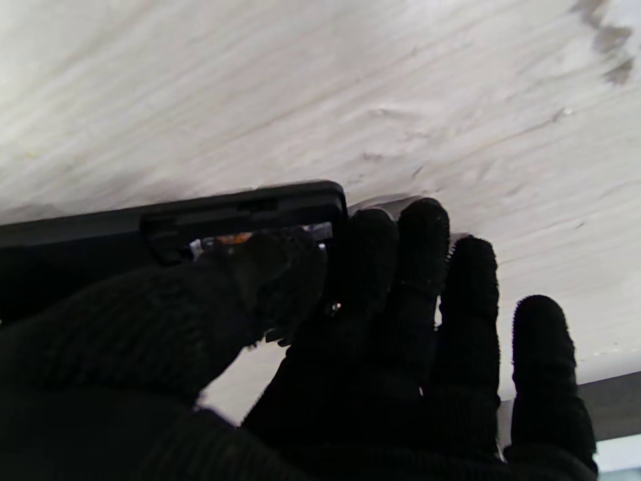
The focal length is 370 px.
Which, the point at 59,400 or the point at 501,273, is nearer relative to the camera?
the point at 59,400

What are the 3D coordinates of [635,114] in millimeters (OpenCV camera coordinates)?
(85, -34, 92)

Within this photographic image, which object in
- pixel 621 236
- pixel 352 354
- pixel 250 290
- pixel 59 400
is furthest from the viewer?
pixel 621 236

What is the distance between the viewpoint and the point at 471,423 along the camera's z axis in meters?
0.094

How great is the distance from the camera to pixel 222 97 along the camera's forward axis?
0.082 m

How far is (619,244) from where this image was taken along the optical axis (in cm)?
14.3

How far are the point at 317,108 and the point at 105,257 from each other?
0.074 meters

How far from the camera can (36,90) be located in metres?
0.078

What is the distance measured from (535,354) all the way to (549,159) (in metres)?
0.063

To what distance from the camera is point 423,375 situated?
103 millimetres

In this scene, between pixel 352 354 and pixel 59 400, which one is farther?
pixel 352 354

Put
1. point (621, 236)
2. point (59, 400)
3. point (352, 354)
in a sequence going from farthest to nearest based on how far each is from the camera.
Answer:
point (621, 236) → point (352, 354) → point (59, 400)

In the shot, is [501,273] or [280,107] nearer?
[280,107]

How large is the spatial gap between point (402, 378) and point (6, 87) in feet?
0.371

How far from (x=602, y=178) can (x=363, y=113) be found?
3.30 inches

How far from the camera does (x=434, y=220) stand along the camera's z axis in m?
0.108

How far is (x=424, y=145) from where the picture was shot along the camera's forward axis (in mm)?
96

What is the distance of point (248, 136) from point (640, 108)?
10.3cm

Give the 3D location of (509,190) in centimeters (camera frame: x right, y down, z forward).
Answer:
(6.0, -1.6, 11.2)

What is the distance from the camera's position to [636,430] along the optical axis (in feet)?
1.195

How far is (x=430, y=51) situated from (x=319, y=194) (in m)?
0.045

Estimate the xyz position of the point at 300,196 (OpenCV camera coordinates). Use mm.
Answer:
(-5, -13, 104)

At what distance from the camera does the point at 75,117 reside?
0.274 feet
